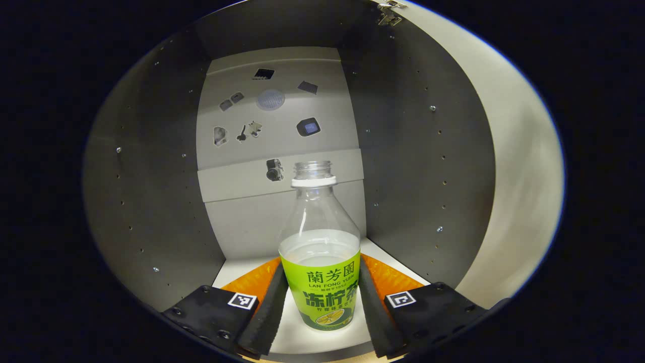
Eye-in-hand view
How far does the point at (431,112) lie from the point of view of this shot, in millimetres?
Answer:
138 mm
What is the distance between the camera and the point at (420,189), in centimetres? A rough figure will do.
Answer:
19 cm
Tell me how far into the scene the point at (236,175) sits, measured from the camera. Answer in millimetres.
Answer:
295 mm
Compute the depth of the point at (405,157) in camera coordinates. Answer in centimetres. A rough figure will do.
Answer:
21 cm
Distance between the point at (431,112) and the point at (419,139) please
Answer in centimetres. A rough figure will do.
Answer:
5 cm
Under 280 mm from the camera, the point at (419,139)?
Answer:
yep
